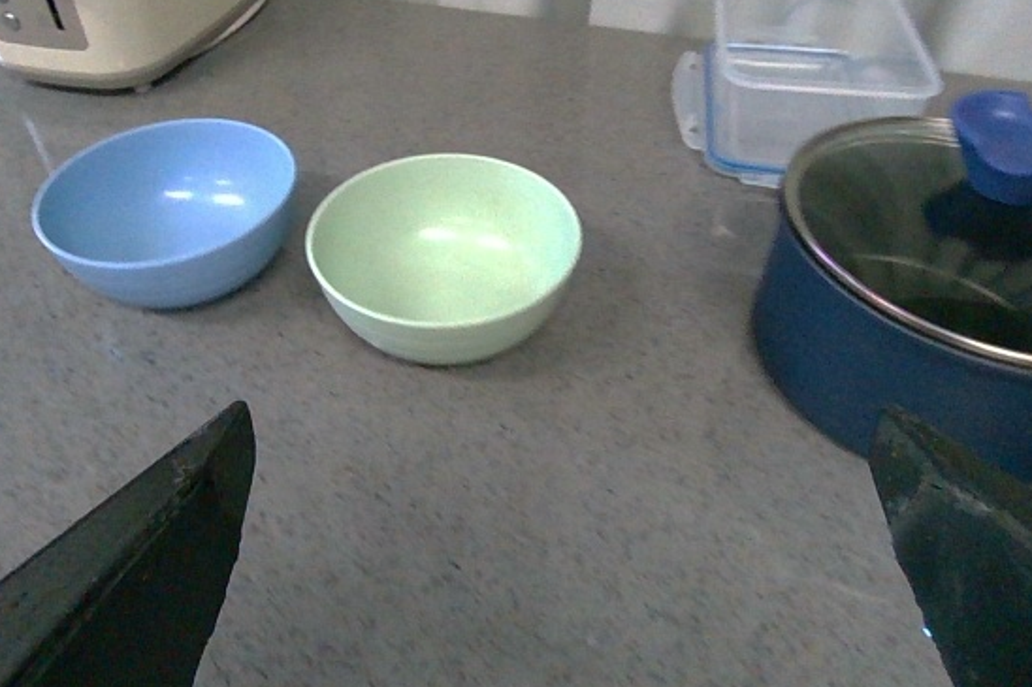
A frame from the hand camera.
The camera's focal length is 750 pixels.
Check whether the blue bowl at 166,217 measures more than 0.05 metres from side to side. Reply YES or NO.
YES.
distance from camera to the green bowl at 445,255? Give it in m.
The image puts the green bowl at 445,255 at a depth of 0.415 metres.
